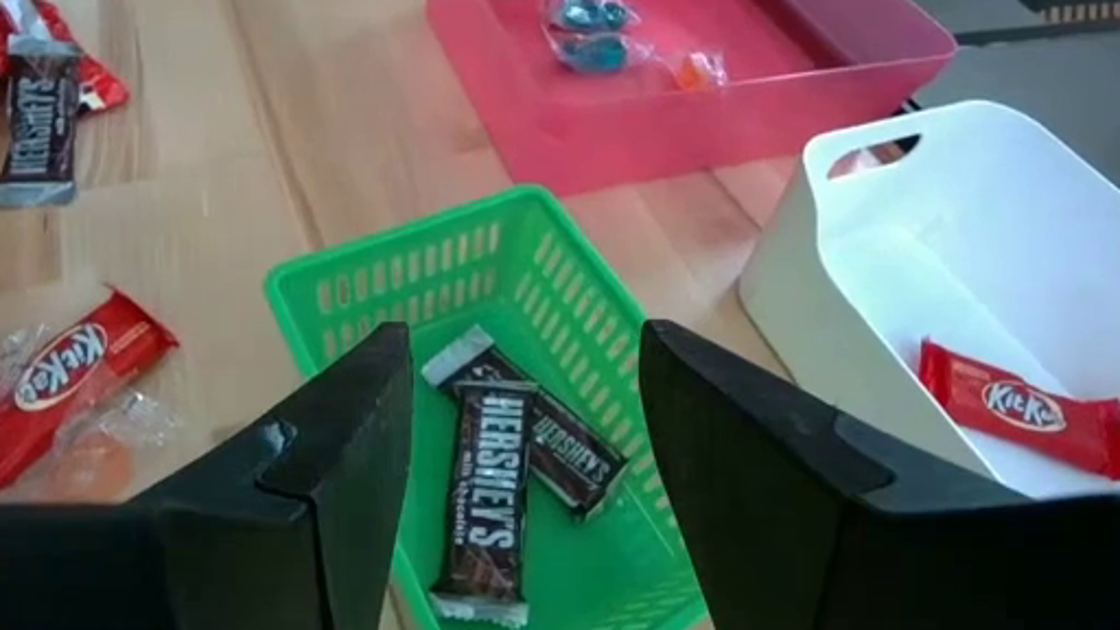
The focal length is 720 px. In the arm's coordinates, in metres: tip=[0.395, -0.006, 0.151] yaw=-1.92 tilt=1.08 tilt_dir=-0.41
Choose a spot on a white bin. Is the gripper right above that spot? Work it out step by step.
White bin: pixel (876, 287)
Going straight down, the gripper lands at: (455, 612)
Error right in the image ≈ 0.202 m
Error up in the image ≈ 0.152 m
Image right, in the arm's axes = (cos(yaw), sin(yaw)) = (cos(-1.92), sin(-1.92)) = (-0.342, -0.940)
Image up, in the arm's axes = (-sin(yaw), cos(yaw)) = (0.940, -0.342)
Move = error right · image right + error up · image up = 0.202 · (-0.342, -0.940) + 0.152 · (0.940, -0.342) = (0.074, -0.242) m
Goal = tip + move = (0.395, -0.006) + (0.074, -0.242) = (0.469, -0.248) m
Length of the move = √(0.074² + (-0.242)²) = 0.253 m
Lined up (within 0.02 m)? 0.253 ≥ 0.02, so no
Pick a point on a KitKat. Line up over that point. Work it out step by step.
KitKat: pixel (1018, 410)
Going straight down, the gripper lands at: (455, 612)
Error right in the image ≈ 0.233 m
Error up in the image ≈ 0.084 m
Image right, in the arm's axes = (cos(yaw), sin(yaw)) = (cos(-1.92), sin(-1.92)) = (-0.342, -0.940)
Image up, in the arm's axes = (-sin(yaw), cos(yaw)) = (0.940, -0.342)
Move = error right · image right + error up · image up = 0.233 · (-0.342, -0.940) + 0.084 · (0.940, -0.342) = (-0.001, -0.248) m
Goal = tip + move = (0.395, -0.006) + (-0.001, -0.248) = (0.394, -0.254) m
Length of the move = √((-0.001)² + (-0.248)²) = 0.248 m
Already lined up (within 0.02 m)? 0.248 ≥ 0.02, so no
